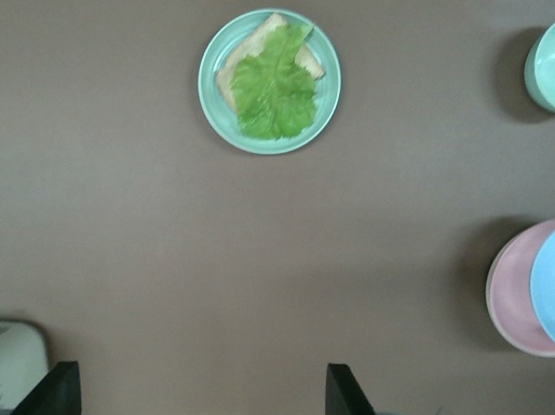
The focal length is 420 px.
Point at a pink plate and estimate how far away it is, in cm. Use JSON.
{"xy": [510, 304], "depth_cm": 58.2}
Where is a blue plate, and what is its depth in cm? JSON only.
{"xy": [221, 118], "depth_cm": 60.1}
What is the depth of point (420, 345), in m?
0.636
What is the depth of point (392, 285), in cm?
62.8
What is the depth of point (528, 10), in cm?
58.4
